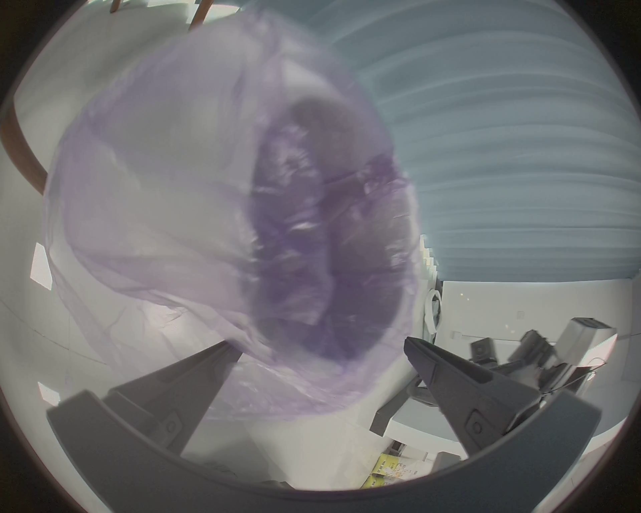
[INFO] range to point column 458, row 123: 14.0 in
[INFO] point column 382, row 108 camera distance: 15.9 in
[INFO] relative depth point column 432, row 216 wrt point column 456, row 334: -21.6 in
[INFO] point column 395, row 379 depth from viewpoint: 36.1 in
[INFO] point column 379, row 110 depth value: 16.2 in
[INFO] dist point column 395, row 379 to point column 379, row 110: 53.9 in
